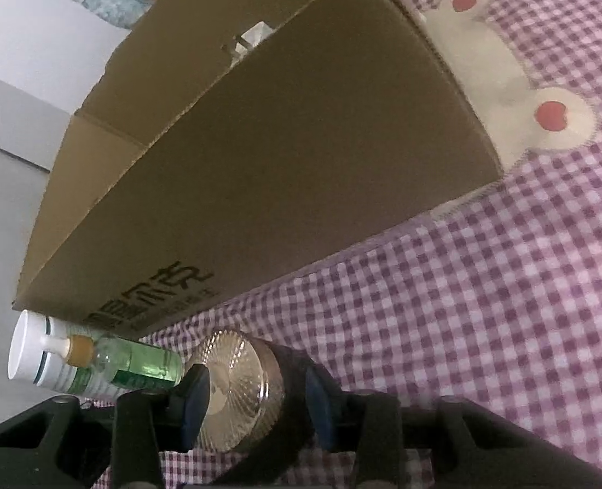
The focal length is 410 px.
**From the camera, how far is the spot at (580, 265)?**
12.7 centimeters.

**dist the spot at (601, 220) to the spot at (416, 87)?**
8.7 centimeters.

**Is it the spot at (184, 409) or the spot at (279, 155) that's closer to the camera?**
The spot at (184, 409).

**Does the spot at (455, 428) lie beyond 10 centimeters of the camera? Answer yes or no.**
No.

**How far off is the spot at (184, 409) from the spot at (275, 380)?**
4.4 centimeters.

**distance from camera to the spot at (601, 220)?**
12.6 centimeters.

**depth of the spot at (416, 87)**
12.0 centimeters.

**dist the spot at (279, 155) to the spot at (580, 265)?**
11.9 centimeters.

